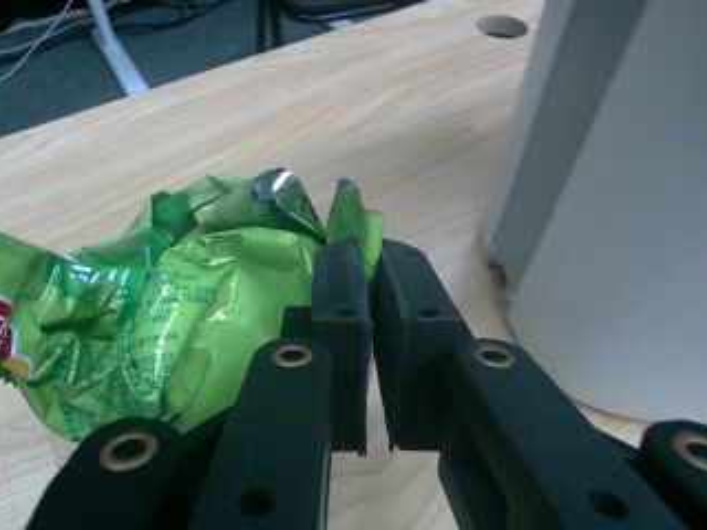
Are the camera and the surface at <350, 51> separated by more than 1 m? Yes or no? no
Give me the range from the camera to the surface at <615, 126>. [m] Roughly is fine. 0.16 m
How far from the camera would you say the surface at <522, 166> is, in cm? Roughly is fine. 23 cm
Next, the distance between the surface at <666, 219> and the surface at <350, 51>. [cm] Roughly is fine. 35 cm
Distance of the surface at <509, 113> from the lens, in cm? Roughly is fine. 38 cm
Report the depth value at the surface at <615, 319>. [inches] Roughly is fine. 8 in
